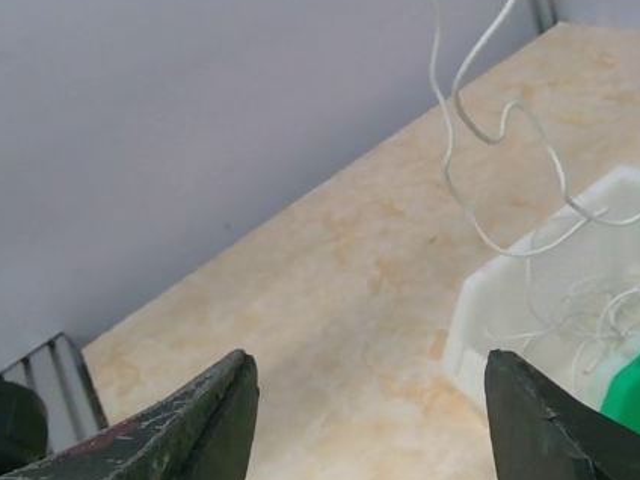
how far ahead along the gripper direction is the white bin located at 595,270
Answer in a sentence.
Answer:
In the gripper's forward direction, the gap from the tips to the white bin located at 595,270 measures 20.7 cm.
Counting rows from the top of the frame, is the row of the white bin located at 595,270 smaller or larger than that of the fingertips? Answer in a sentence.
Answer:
The row number is smaller for the white bin located at 595,270.
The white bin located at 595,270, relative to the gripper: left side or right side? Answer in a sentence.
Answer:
With the gripper as reference, the white bin located at 595,270 sits to the right.
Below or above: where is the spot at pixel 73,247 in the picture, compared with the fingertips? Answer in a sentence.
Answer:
In the picture, the spot at pixel 73,247 is above the fingertips.
